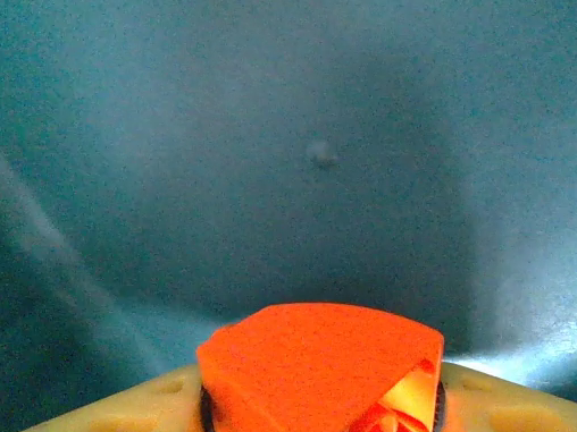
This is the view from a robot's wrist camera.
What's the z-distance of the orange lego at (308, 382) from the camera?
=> 2.9 inches.
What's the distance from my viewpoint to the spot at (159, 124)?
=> 3.8 inches.
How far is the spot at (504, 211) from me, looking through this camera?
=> 3.4 inches.
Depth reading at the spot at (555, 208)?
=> 3.3 inches.
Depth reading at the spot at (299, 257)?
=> 3.9 inches.
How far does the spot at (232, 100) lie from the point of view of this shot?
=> 3.6 inches.
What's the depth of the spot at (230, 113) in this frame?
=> 3.6 inches.
